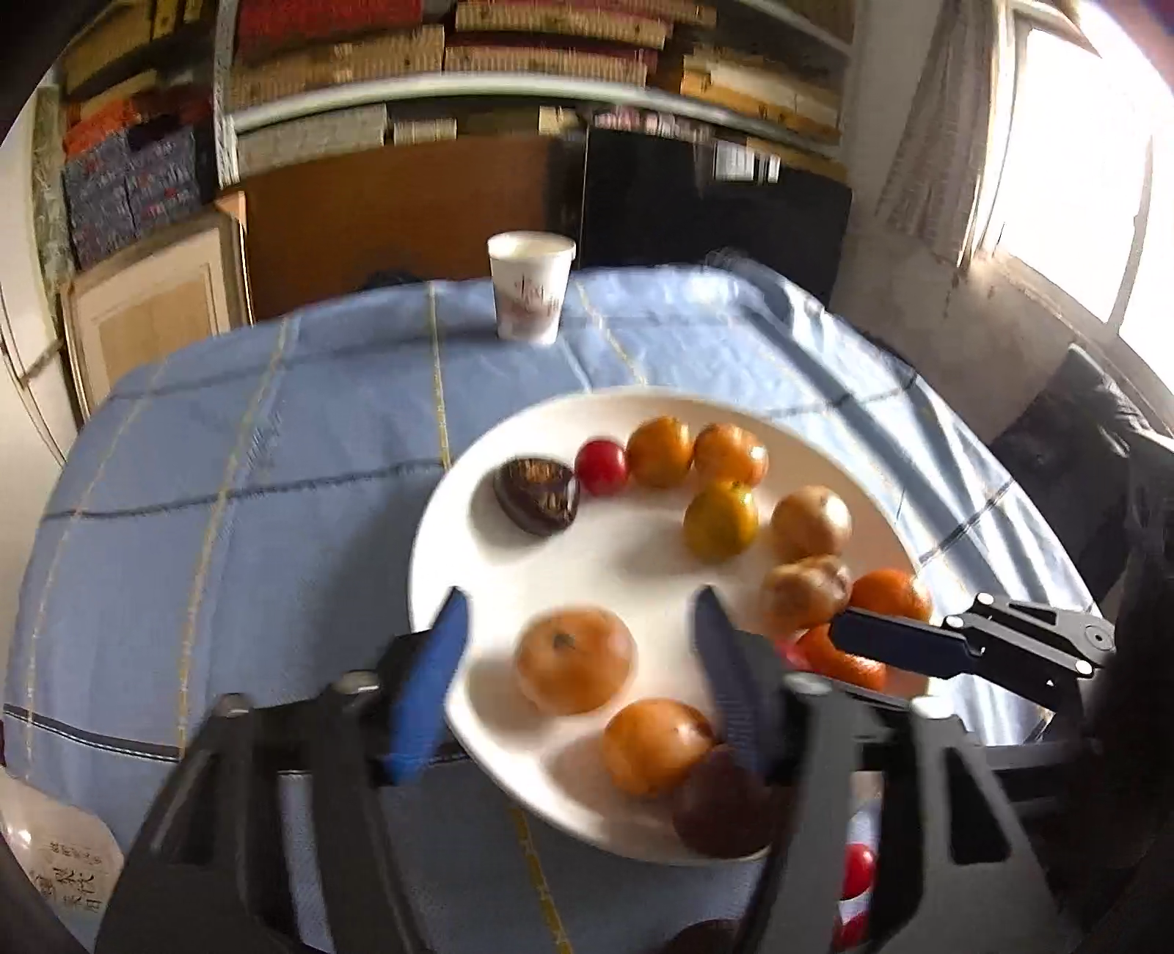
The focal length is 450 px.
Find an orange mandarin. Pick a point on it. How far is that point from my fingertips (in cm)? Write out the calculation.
Where the fingertips would meet: at (580, 601), depth ≈ 13.1 cm
Orange mandarin: at (574, 661), depth ≈ 14.6 cm
Ahead = object depth − fingertip depth = 14.6 − 13.1 = 1.5 cm
Right of the fingertips ≈ -0.2 cm
Down from the fingertips ≈ 2.6 cm
Total distance = √(ahead² + right² + down²) = √(1.5² + (-0.2)² + 2.6²) = 3.0 cm
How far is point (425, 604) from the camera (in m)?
0.161
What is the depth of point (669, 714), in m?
0.140
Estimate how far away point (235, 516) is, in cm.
21.6
